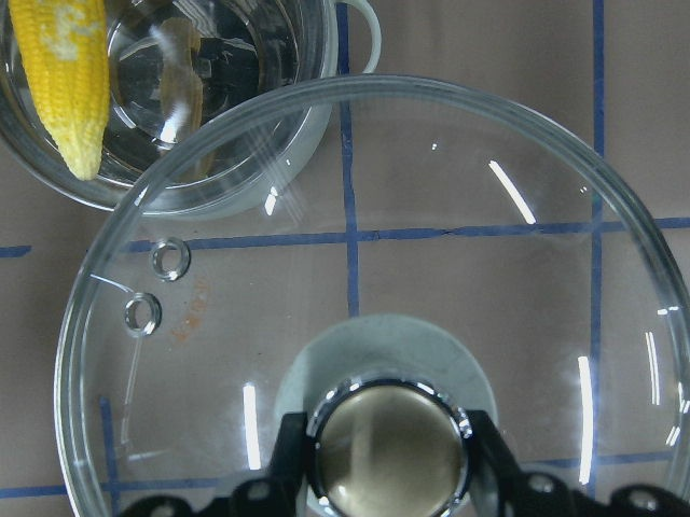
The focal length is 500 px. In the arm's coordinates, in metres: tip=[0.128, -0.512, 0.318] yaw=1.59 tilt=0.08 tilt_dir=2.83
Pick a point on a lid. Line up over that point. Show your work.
Lid: at (454, 253)
Spot straight below the gripper: (384, 438)
Offset right in the image: about 0.097 m
Offset up in the image: about 0.049 m
Image right, in the arm's axes = (cos(yaw), sin(yaw)) = (cos(1.59), sin(1.59)) = (-0.019, 1.000)
Image up, in the arm's axes = (-sin(yaw), cos(yaw)) = (-1.000, -0.019)
Move = offset right * image right + offset up * image up = 0.097 * (-0.019, 1.000) + 0.049 * (-1.000, -0.019) = (-0.051, 0.096) m
Goal = tip + move = (0.128, -0.512) + (-0.051, 0.096) = (0.077, -0.416) m
Distance to move = sqrt((-0.051)^2 + 0.096^2) = 0.109 m
Lined up to begin with (within 0.02 m)? 0.109 >= 0.02, so no
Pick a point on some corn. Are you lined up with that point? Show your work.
Corn: at (58, 32)
Spot straight below the gripper: (384, 438)
Offset right in the image: about -0.184 m
Offset up in the image: about 0.200 m
Image right, in the arm's axes = (cos(yaw), sin(yaw)) = (cos(1.59), sin(1.59)) = (-0.019, 1.000)
Image up, in the arm's axes = (-sin(yaw), cos(yaw)) = (-1.000, -0.019)
Move = offset right * image right + offset up * image up = -0.184 * (-0.019, 1.000) + 0.200 * (-1.000, -0.019) = (-0.197, -0.188) m
Goal = tip + move = (0.128, -0.512) + (-0.197, -0.188) = (-0.069, -0.700) m
Distance to move = sqrt((-0.197)^2 + (-0.188)^2) = 0.272 m
Lined up (within 0.02 m)? 0.272 >= 0.02, so no
